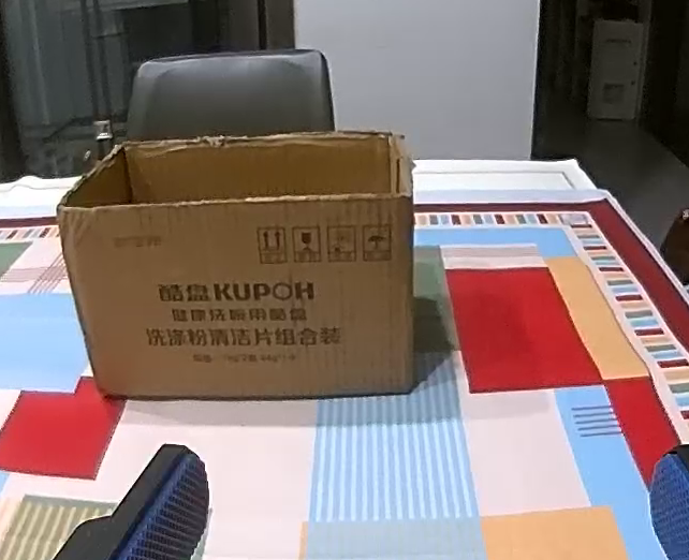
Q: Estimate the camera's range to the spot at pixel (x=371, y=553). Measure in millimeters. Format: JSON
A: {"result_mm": 345}
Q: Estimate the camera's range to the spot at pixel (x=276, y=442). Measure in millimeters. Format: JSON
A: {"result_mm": 428}
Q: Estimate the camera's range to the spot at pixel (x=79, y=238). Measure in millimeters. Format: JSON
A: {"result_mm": 405}
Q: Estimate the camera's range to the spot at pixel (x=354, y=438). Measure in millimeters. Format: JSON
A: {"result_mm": 429}
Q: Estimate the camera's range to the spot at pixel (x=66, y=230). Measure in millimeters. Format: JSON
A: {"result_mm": 403}
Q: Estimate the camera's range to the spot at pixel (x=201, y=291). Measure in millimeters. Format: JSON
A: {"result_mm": 420}
